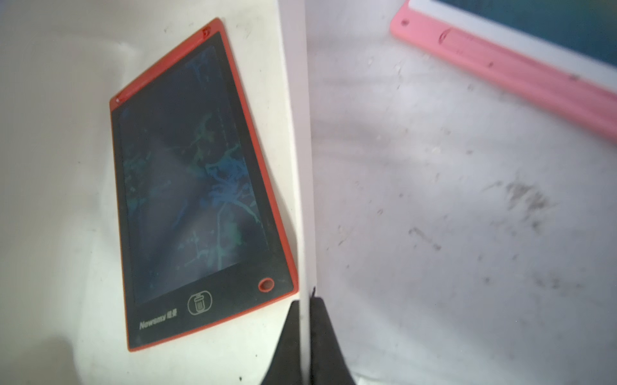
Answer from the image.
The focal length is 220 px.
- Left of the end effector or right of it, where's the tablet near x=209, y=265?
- Left
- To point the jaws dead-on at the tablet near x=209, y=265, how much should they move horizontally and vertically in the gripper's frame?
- Left: 68 mm; down: 25 mm
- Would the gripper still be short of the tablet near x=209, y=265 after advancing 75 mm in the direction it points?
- No
